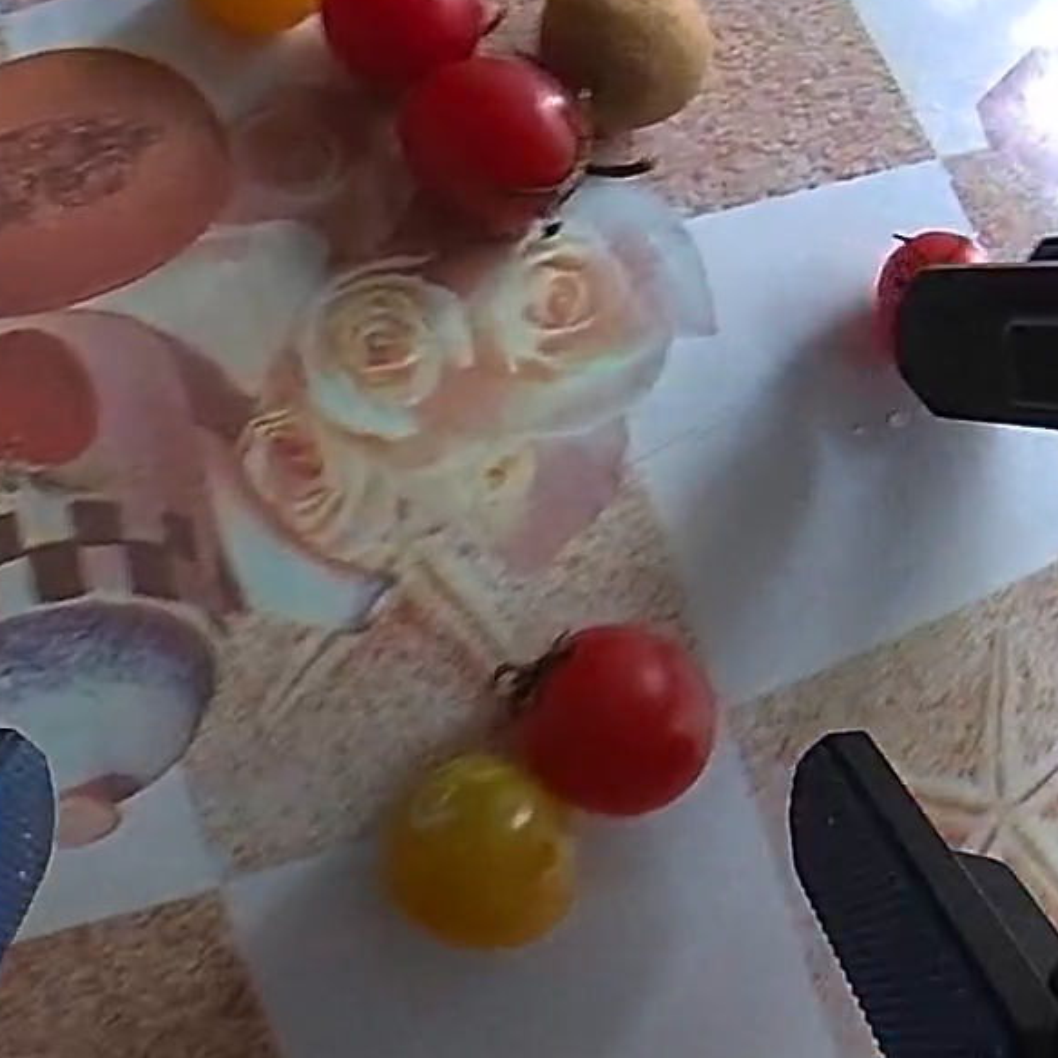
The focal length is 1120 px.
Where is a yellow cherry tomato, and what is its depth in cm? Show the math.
Location: (482, 868)
Endpoints: (384, 850), (573, 850)
Apparent size = 573 − 384 = 189 px
Actual size ≈ 2.0 cm
Distance = focal length × actual size ÷ apparent size = 1120 × 2.0 ÷ 189 = 11.9 cm
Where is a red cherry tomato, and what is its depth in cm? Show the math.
Location: (613, 712)
Endpoints: (544, 785), (693, 656)
Apparent size = √((693 − 544)² + (785 − 656)²) = 197 px
Actual size ≈ 2.2 cm
Distance = focal length × actual size ÷ apparent size = 1120 × 2.2 ÷ 197 = 12.5 cm
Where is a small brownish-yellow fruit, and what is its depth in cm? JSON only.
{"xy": [624, 26], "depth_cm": 13.4}
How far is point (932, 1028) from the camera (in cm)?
7.5
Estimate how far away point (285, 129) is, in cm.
15.0
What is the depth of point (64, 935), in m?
0.121
